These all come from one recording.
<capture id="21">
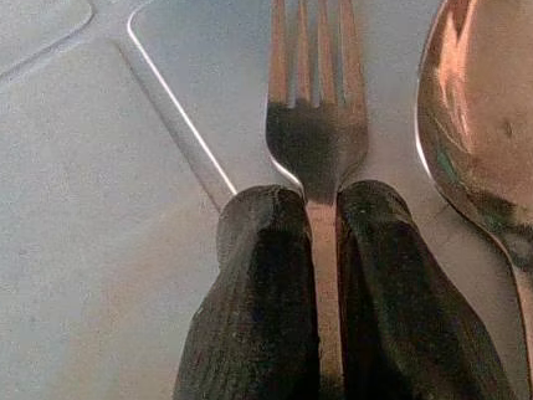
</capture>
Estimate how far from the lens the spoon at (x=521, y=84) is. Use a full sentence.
The z-distance from the camera to the spoon at (x=521, y=84) is 0.103 metres.
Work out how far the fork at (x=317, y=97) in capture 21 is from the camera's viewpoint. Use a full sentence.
By my estimate, the fork at (x=317, y=97) in capture 21 is 0.118 metres from the camera.
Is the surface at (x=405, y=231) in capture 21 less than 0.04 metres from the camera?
No
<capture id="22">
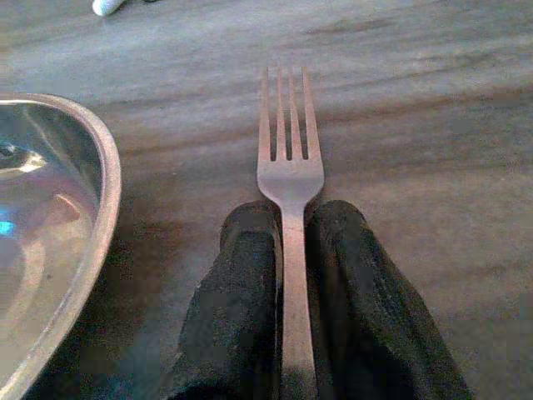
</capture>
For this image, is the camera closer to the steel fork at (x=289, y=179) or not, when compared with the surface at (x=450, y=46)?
Yes
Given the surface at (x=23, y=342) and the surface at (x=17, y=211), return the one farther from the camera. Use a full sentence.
Of the surface at (x=23, y=342) and the surface at (x=17, y=211), the more distant from the viewpoint is the surface at (x=17, y=211).
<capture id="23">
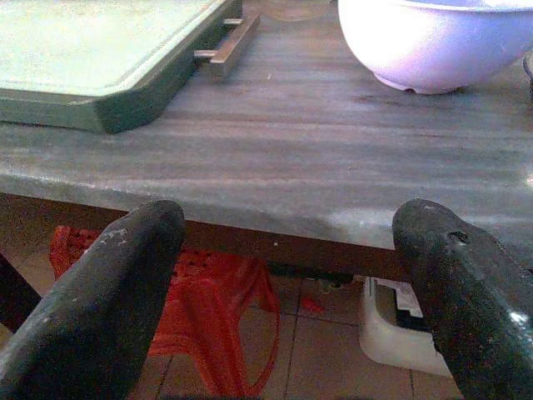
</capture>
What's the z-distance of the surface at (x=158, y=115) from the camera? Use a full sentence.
The z-distance from the camera to the surface at (x=158, y=115) is 0.214 metres.
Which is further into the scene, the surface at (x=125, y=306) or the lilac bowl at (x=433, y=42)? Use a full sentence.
Ranking the surface at (x=125, y=306) and the lilac bowl at (x=433, y=42) by depth, the farther comes out as the lilac bowl at (x=433, y=42).
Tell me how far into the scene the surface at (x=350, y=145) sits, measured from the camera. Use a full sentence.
The distance between the lens and the surface at (x=350, y=145) is 0.193 metres.
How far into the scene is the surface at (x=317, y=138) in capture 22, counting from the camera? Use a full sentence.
The range from the camera to the surface at (x=317, y=138) in capture 22 is 0.123 metres.
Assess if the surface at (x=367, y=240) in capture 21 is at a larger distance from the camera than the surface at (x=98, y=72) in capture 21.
No
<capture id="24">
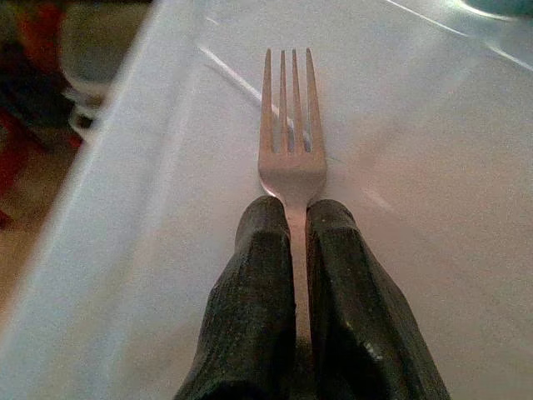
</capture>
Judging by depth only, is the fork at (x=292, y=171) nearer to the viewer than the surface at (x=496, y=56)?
Yes
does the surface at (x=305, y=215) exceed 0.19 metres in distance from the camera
No
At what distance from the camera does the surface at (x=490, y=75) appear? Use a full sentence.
The surface at (x=490, y=75) lies at roughly 0.159 metres from the camera.
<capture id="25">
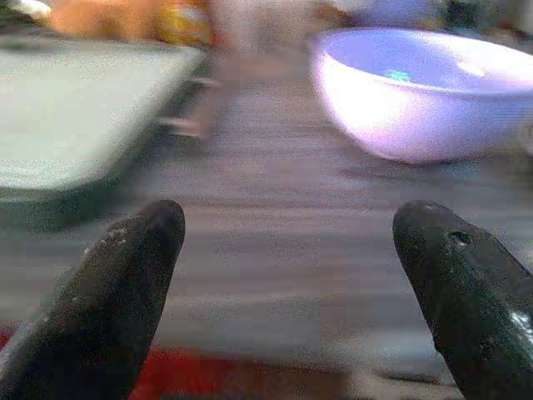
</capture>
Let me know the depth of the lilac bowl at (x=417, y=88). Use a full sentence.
Measured from the camera, the lilac bowl at (x=417, y=88) is 0.171 metres away.
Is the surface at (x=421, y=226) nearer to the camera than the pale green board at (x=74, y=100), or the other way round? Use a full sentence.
Of the pale green board at (x=74, y=100) and the surface at (x=421, y=226), the shallower in depth is the surface at (x=421, y=226).
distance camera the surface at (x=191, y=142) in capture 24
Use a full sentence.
By my estimate, the surface at (x=191, y=142) in capture 24 is 0.129 metres from the camera.
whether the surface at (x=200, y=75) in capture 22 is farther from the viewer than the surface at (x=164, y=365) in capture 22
Yes
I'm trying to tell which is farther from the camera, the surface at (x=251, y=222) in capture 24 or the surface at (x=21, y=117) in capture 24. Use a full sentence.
Checking the surface at (x=251, y=222) in capture 24 against the surface at (x=21, y=117) in capture 24, the farther from the camera turns out to be the surface at (x=21, y=117) in capture 24.
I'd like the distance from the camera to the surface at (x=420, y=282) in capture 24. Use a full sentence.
The distance from the camera to the surface at (x=420, y=282) in capture 24 is 0.102 metres.
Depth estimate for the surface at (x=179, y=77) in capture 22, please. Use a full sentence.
The camera sees the surface at (x=179, y=77) in capture 22 at a depth of 0.167 metres.
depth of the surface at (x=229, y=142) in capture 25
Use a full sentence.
Seen from the camera, the surface at (x=229, y=142) in capture 25 lies at a depth of 0.246 metres.
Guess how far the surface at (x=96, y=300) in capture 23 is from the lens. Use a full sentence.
The distance from the camera to the surface at (x=96, y=300) in capture 23 comes out to 0.059 metres.
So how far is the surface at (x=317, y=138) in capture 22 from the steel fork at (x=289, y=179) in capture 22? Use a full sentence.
The vector from the surface at (x=317, y=138) in capture 22 to the steel fork at (x=289, y=179) in capture 22 has a length of 0.020 metres.
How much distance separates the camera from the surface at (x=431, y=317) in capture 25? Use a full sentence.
The surface at (x=431, y=317) in capture 25 lies at roughly 0.079 metres from the camera.
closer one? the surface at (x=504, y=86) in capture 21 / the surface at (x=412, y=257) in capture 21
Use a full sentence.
Of the surface at (x=504, y=86) in capture 21 and the surface at (x=412, y=257) in capture 21, the shallower in depth is the surface at (x=412, y=257) in capture 21.
